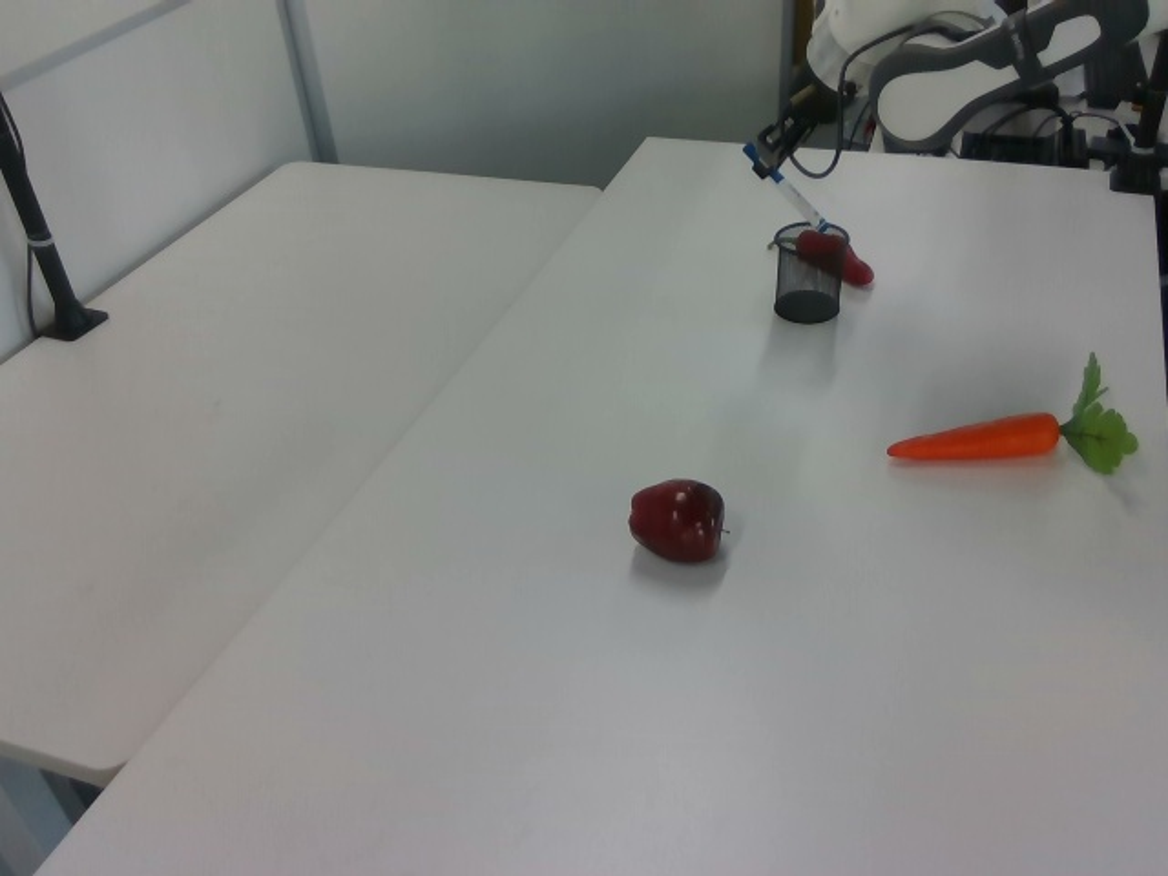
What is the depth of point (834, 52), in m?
1.157
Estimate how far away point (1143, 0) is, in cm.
92.0
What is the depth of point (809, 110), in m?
1.229
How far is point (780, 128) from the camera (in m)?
1.258
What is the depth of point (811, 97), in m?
1.218
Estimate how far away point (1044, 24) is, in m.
0.958
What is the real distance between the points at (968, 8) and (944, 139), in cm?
13.0
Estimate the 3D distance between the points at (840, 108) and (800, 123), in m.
0.049
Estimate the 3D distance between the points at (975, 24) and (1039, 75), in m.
0.118
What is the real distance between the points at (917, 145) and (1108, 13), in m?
0.206
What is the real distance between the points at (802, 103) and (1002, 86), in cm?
26.7
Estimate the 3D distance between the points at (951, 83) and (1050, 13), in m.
0.100
